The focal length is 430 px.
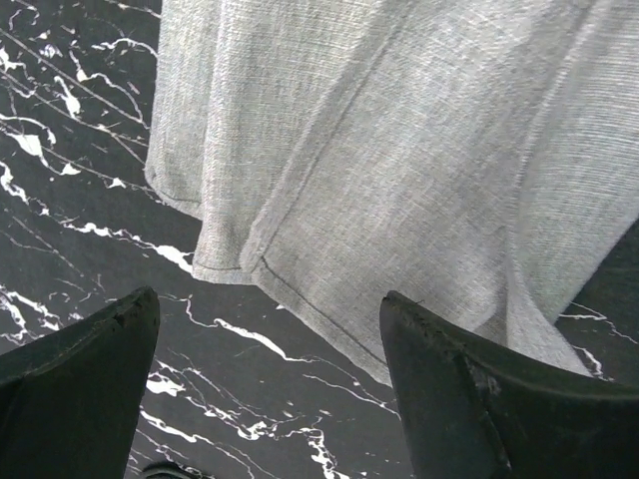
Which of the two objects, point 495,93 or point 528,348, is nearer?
point 495,93

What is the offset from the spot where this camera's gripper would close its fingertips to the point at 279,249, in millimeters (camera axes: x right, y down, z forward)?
(-1, -14, 53)

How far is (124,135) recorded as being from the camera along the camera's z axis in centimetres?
21.5

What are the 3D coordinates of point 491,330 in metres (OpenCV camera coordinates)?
(0.069, 0.037, 0.182)

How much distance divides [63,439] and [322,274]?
134mm

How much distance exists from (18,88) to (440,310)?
0.807 ft

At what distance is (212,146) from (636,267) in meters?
0.172

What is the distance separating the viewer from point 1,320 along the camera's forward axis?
0.346m

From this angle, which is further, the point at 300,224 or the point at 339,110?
the point at 300,224

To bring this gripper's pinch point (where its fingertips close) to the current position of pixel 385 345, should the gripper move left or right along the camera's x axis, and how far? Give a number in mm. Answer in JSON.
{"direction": "right", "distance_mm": 40}

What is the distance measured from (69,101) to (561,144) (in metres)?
0.224

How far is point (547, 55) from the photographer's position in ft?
0.449

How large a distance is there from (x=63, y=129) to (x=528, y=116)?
0.224 meters

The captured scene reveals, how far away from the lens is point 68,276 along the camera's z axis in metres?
0.287

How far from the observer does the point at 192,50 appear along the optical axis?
16.8 centimetres

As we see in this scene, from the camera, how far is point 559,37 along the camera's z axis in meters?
0.134

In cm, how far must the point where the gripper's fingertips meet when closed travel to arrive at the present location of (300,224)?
5.2

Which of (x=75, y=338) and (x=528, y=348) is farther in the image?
(x=528, y=348)

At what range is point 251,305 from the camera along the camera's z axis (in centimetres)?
24.6

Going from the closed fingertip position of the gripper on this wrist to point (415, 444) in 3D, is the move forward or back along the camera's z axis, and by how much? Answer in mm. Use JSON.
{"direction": "back", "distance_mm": 33}

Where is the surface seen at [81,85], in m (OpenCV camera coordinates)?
(-0.122, -0.079, 0.208)

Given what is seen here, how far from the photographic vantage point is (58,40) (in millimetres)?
200

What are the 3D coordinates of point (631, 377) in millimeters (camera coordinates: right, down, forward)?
(134, 60, 199)

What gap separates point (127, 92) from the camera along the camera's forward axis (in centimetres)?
20.3

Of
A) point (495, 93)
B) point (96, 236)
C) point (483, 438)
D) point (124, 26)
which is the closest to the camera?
point (483, 438)

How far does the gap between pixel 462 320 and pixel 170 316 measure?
0.595ft

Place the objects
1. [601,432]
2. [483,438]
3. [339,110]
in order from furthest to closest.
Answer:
[339,110] → [483,438] → [601,432]
